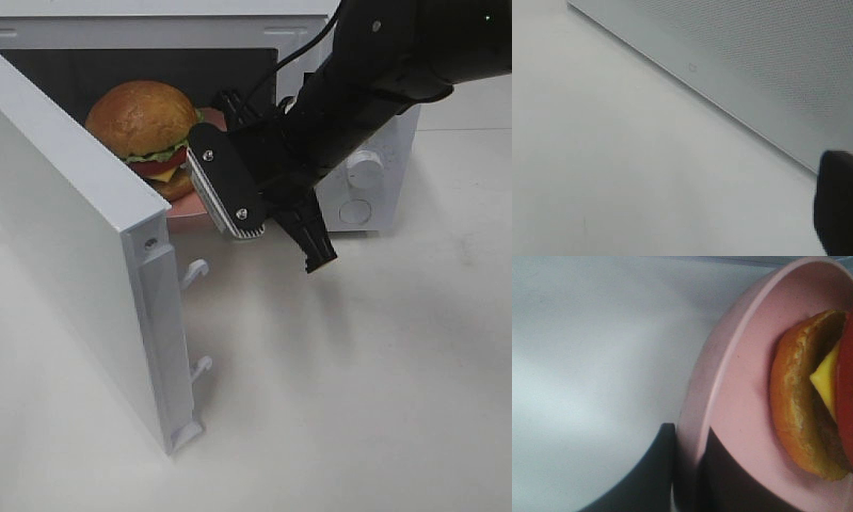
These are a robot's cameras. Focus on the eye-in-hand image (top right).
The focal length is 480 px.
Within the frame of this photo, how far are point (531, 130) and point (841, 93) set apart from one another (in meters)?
0.25

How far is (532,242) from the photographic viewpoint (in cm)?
35.7

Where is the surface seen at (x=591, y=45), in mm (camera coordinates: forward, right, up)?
(475, -91, 82)

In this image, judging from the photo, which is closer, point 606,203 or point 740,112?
point 606,203

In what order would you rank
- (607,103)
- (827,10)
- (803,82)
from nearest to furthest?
(827,10), (803,82), (607,103)

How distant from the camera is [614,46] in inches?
18.87

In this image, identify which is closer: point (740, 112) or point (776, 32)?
point (776, 32)

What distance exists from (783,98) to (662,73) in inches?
5.03

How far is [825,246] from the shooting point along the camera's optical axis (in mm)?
126

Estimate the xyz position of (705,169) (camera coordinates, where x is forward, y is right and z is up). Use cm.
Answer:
(41.2, 1.9, -3.4)

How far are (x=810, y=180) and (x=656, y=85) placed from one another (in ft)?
0.51

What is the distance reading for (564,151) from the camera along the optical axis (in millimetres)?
403

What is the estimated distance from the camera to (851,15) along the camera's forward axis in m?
0.30

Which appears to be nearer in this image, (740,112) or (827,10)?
(827,10)

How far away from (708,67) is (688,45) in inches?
1.01

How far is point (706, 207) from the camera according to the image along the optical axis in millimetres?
393

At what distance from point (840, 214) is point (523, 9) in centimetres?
45.1

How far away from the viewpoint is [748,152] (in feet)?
1.40

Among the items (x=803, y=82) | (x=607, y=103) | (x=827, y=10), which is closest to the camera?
(x=827, y=10)

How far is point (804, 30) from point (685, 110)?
146mm

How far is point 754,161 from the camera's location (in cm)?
42.3

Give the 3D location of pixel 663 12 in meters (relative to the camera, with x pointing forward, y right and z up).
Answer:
(0.419, -0.016, 0.101)

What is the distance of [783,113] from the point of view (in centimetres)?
40.3
